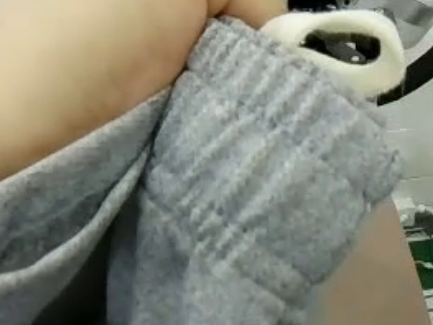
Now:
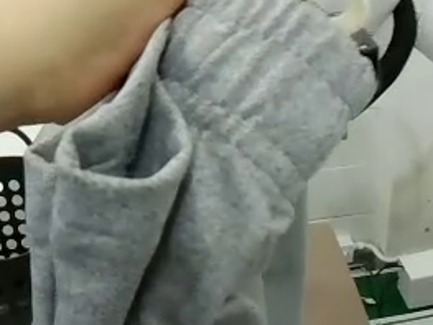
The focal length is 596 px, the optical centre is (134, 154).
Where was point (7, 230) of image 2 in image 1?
hidden
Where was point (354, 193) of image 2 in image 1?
[416, 156]
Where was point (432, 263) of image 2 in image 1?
out of view
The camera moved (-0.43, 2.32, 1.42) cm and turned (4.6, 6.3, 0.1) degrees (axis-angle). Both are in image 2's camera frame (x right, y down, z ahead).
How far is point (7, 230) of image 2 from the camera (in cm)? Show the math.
Same point in image 1: hidden, so can't triangulate
Estimated depth ≈ 75.5 cm
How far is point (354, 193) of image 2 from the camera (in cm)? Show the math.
Same point in image 1: (416, 156)
Lens distortion: too large to triangulate
Estimated depth ≈ 186.3 cm
